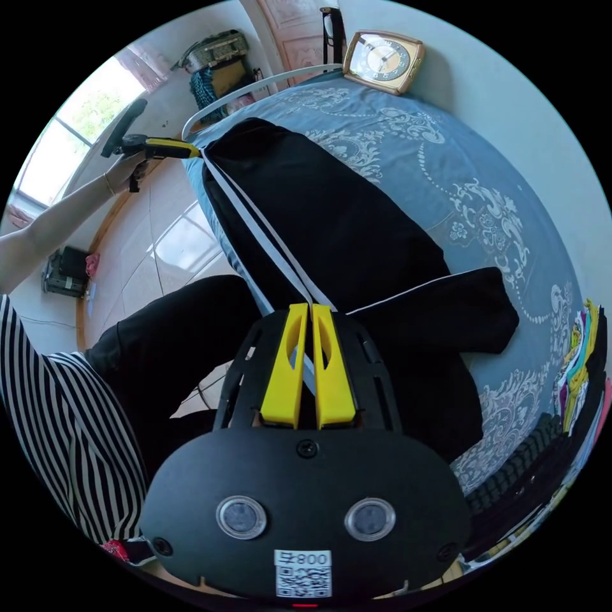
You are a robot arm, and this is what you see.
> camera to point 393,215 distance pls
24.4 centimetres from the camera.
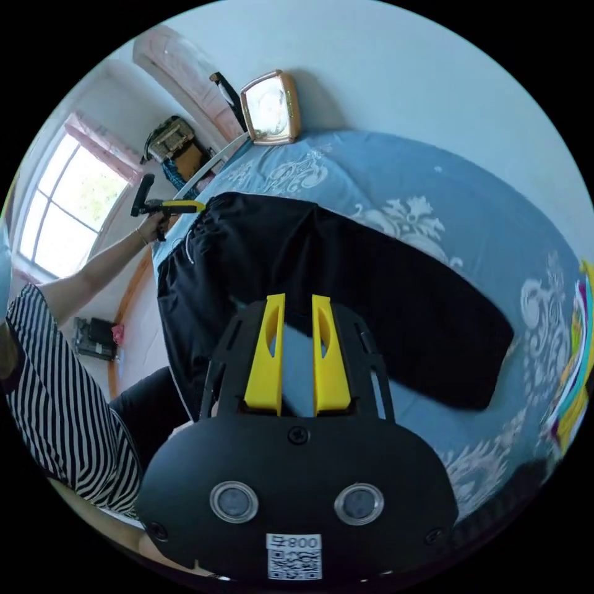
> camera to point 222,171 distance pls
67.1 centimetres from the camera.
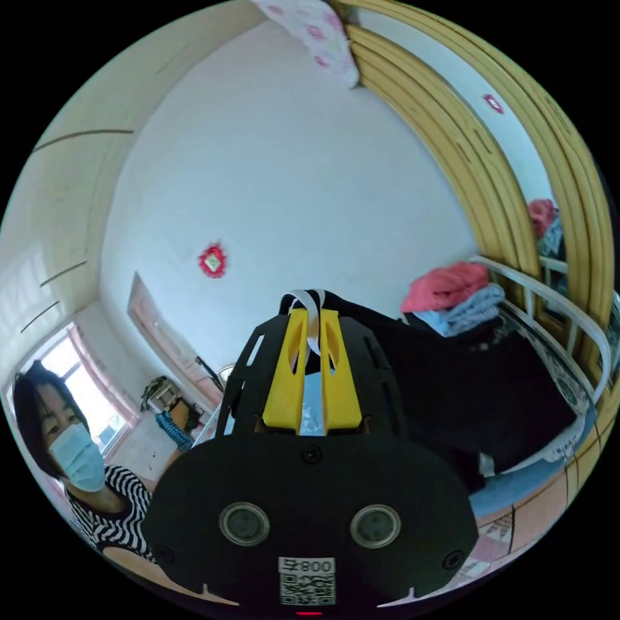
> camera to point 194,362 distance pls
177.6 centimetres from the camera.
